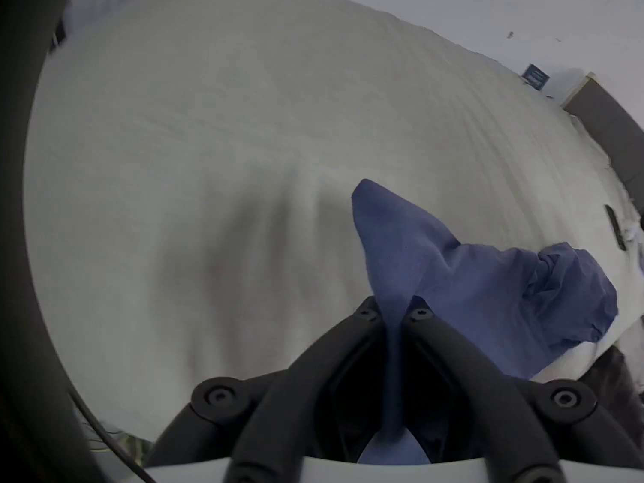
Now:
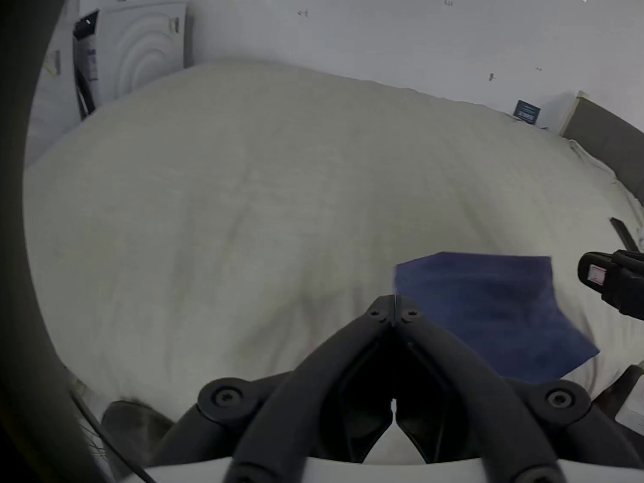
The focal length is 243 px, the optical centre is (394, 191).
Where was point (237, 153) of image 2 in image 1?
[260, 85]
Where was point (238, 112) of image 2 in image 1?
[251, 30]
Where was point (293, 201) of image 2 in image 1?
[350, 159]
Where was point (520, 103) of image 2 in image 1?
[531, 67]
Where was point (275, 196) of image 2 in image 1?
[326, 151]
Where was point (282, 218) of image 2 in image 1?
[342, 184]
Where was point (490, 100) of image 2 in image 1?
[503, 57]
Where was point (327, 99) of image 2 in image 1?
[352, 27]
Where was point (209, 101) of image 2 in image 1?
[210, 16]
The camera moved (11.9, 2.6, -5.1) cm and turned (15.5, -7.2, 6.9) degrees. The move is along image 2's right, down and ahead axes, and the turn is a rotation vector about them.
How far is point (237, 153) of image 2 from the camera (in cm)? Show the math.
In image 1: (260, 85)
Lens distortion: too large to triangulate
Estimated depth ≈ 34.6 cm
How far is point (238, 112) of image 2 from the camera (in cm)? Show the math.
In image 1: (251, 30)
Lens distortion: too large to triangulate
Estimated depth ≈ 45.9 cm
